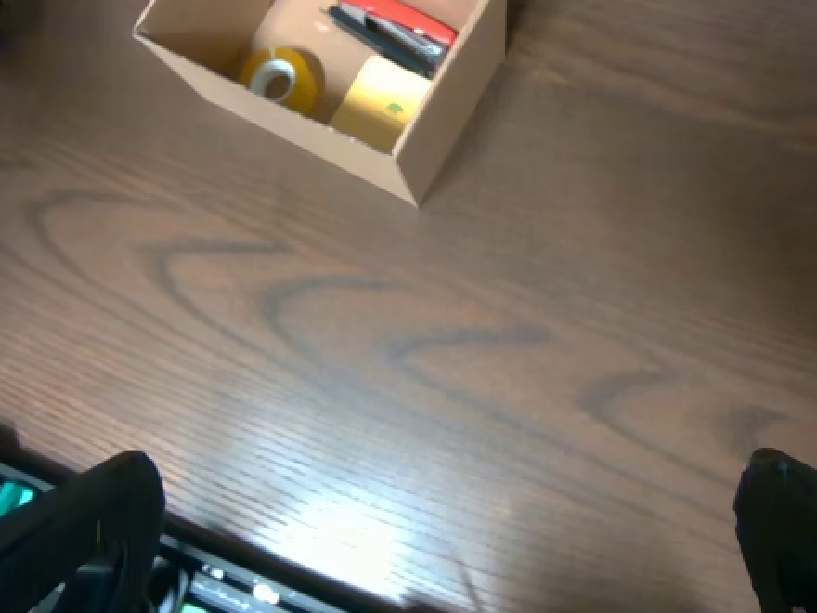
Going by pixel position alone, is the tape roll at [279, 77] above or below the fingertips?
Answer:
above
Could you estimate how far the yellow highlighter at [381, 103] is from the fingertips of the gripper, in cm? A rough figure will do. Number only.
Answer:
38
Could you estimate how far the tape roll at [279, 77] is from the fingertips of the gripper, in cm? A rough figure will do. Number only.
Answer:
43
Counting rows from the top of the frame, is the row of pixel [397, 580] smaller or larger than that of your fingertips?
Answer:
larger
